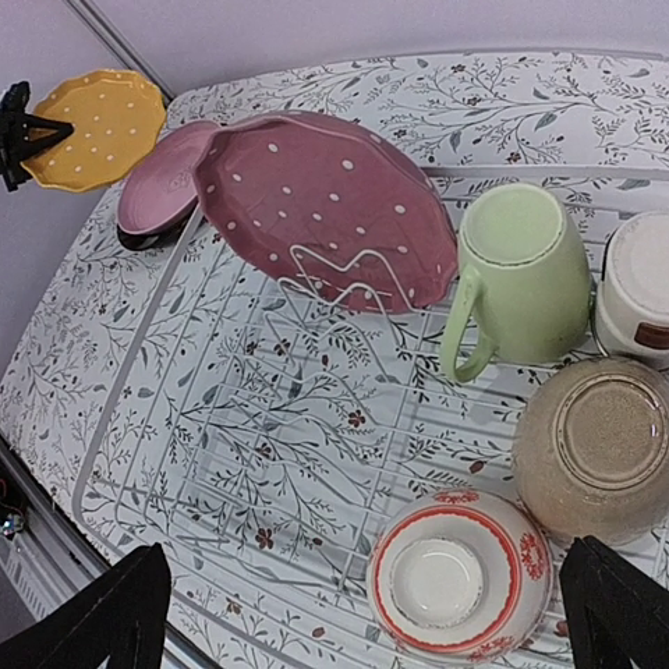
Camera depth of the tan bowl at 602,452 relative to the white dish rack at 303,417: closer.
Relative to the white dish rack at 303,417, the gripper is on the right.
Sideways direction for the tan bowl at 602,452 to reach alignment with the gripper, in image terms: left.
